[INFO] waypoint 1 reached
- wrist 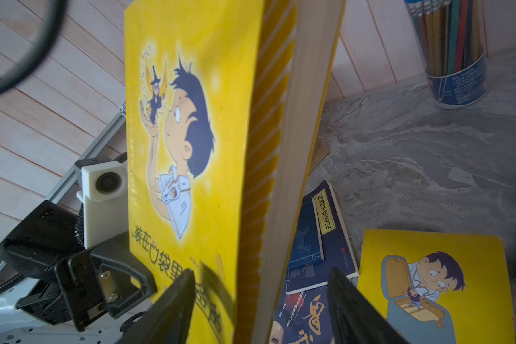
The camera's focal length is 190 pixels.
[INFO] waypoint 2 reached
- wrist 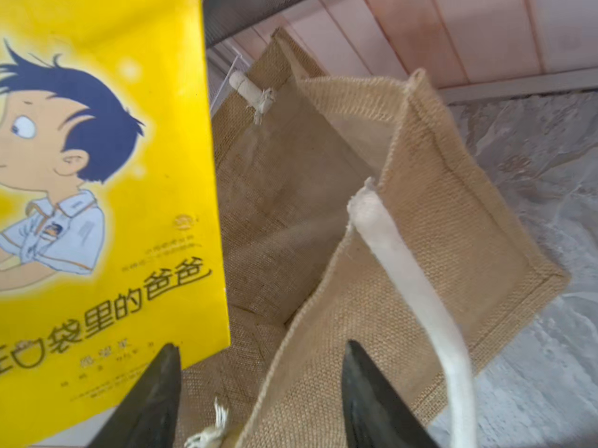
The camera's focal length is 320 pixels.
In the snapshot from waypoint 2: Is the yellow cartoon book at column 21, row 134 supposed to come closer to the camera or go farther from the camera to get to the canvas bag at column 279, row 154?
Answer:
farther
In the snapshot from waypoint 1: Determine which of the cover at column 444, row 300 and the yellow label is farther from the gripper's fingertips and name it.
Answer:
yellow label
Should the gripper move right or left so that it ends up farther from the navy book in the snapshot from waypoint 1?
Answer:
left
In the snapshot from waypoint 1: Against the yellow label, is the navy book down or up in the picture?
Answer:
down
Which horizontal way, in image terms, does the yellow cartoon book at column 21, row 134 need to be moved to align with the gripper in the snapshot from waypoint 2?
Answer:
right
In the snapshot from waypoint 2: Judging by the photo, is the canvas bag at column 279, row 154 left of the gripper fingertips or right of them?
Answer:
right
